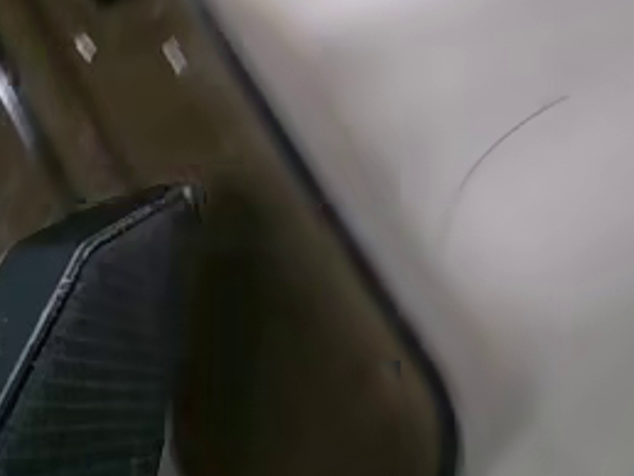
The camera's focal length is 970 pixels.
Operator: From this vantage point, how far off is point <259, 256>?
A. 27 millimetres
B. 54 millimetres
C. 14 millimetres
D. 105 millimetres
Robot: D.
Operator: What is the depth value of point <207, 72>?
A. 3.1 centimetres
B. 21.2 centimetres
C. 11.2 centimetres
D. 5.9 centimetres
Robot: C.
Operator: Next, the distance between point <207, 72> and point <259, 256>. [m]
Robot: 0.023 metres
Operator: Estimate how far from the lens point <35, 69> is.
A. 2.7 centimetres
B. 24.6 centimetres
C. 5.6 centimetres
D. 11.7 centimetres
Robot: D.
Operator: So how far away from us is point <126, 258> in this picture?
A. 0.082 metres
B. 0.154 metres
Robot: A.
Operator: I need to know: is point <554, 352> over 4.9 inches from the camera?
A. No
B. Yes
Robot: A.
